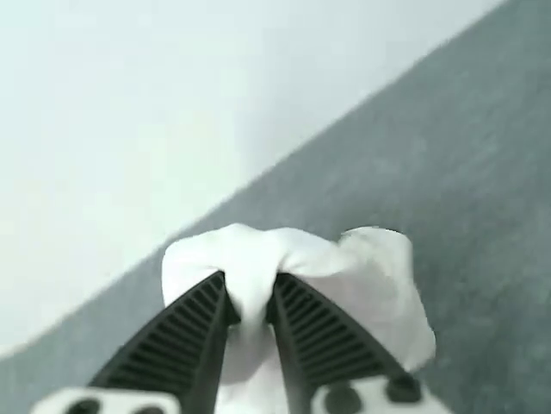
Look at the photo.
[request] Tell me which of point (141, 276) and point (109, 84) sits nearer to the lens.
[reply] point (109, 84)
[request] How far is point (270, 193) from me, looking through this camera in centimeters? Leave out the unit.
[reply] 51.0
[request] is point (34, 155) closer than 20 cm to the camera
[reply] no
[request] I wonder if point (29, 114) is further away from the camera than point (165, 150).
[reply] no
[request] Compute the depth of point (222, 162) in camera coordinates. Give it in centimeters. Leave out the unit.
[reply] 49.5
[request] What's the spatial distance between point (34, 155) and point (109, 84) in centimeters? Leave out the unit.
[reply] 10.4
